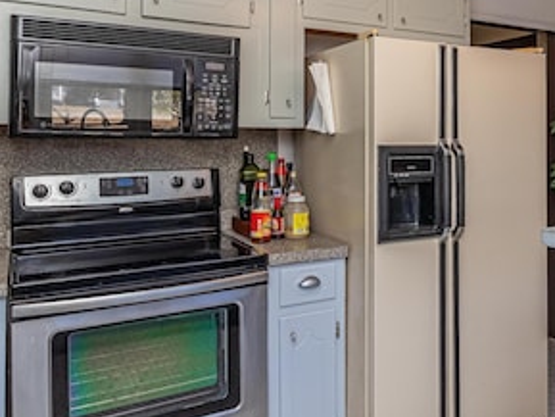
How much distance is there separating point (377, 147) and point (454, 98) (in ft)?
1.29

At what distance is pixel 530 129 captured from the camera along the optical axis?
2354 mm

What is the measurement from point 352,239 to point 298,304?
31 centimetres

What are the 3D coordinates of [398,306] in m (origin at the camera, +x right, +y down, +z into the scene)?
(0.46, 0.36, 2.19)

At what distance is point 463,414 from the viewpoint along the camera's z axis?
233cm

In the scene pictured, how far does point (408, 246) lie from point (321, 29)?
3.32 ft

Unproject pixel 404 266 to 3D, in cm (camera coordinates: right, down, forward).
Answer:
(48, 22, 219)

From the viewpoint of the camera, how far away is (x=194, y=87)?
2.25 m

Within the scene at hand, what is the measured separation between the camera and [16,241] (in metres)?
2.32

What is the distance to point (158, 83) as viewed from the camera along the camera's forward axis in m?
2.22

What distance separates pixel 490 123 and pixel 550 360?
1.83 meters

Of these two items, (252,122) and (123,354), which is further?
(252,122)

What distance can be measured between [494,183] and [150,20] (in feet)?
4.84

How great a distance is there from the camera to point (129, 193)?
2439 millimetres

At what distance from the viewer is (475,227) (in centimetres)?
230

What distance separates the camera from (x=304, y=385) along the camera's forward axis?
89.9 inches

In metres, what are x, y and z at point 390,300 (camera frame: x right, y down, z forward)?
(0.43, 0.34, 2.18)

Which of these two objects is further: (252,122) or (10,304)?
(252,122)

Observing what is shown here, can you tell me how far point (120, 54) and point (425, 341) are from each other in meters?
1.52

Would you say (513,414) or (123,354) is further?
(513,414)

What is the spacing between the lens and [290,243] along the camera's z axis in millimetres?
2360
